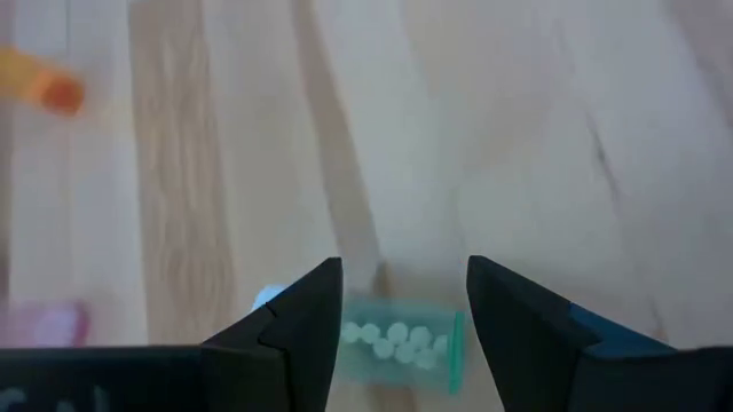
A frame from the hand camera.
If the end effector wanted to touch the small bottle at (39, 84), how should it shift along each of its own axes? Answer: left by 6.7 in, then up by 2.0 in, then forward by 3.5 in
